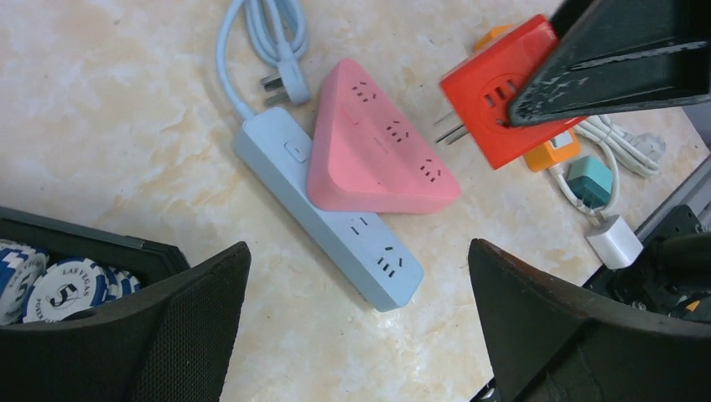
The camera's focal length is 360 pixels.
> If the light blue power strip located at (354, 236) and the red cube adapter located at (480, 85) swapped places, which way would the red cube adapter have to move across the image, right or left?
Left.
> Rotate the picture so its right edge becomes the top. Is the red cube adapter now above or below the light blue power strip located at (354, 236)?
Above.
